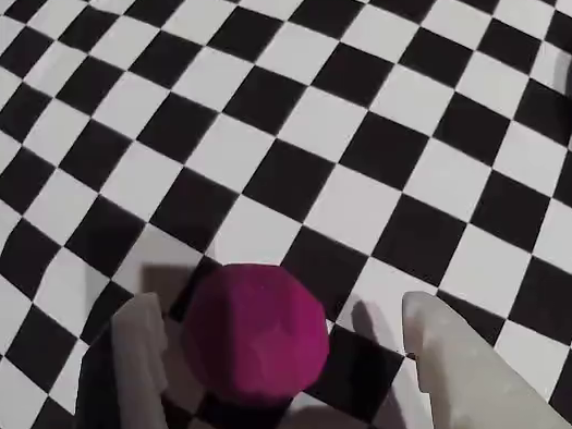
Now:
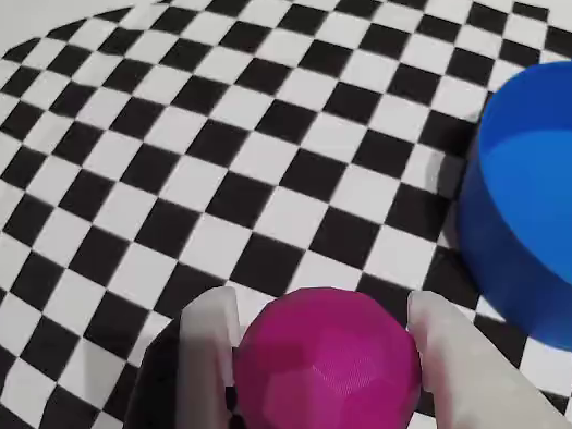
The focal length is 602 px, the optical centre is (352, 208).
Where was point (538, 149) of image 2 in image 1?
out of view
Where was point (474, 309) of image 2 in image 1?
out of view
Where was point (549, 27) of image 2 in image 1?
out of view
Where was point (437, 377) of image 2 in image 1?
on the gripper
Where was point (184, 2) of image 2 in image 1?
out of view
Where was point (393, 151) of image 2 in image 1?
[520, 45]
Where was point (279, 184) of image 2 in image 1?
[397, 62]
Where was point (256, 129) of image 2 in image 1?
[370, 2]
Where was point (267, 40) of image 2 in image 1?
out of view
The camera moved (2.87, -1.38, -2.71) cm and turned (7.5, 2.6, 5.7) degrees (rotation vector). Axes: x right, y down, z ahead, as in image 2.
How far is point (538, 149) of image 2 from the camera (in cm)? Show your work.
Same point in image 1: out of view, so can't triangulate
Estimated depth: about 23.2 cm
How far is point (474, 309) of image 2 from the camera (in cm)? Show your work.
Same point in image 1: out of view, so can't triangulate
Estimated depth: about 19.4 cm
